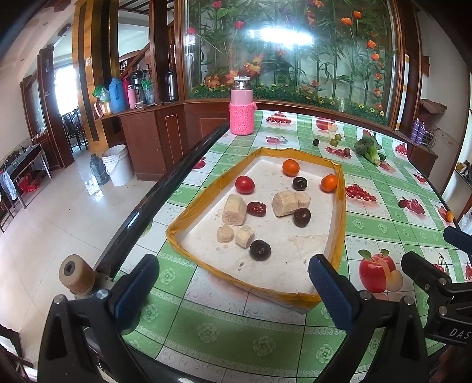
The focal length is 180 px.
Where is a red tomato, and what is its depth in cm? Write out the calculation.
Position in the image: (244, 184)
Edge pixels: (234, 185), (255, 185)
Apparent size = 255 - 234 = 21 px
True size ≈ 3.3 cm
Depth = focal length · true size / apparent size = 180 · 3.3 / 21 = 28.3 cm
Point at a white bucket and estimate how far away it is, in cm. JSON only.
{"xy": [118, 165], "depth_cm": 151.2}
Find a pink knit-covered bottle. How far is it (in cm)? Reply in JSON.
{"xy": [242, 110], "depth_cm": 48.1}
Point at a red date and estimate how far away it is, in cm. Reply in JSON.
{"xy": [256, 209], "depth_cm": 26.3}
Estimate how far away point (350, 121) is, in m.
1.052
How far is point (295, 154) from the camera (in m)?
0.356
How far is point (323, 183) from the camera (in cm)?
30.3
